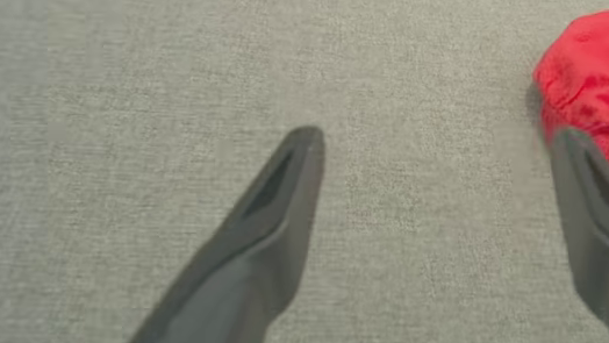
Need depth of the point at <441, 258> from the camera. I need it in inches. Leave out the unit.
8.2

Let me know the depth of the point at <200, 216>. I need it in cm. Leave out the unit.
21.6

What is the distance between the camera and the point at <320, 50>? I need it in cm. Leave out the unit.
28.5

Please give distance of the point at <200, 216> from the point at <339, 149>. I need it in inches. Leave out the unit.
2.4

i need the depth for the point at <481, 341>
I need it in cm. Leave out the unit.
19.0

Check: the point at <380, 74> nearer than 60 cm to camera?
Yes

